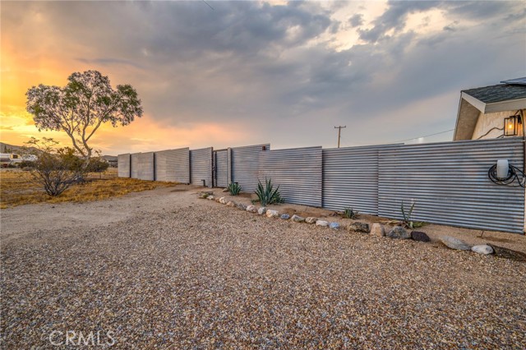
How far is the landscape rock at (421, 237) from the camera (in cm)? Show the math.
Edges: (410, 235), (430, 238)
True size ≈ 40.7 cm
Apparent size = √((430 - 410)² + (238 - 235)²) = 20 px
Focal length ≈ 210 px
Distance from the camera = focal length · true size / apparent size = 210 · 40.7 / 20 = 427.4 cm
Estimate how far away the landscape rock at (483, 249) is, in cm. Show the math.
Edges: (470, 249), (493, 249)
True size ≈ 38.1 cm
Apparent size = 493 - 470 = 23 px
Distance from the camera = focal length · true size / apparent size = 210 · 38.1 / 23 = 347.9 cm
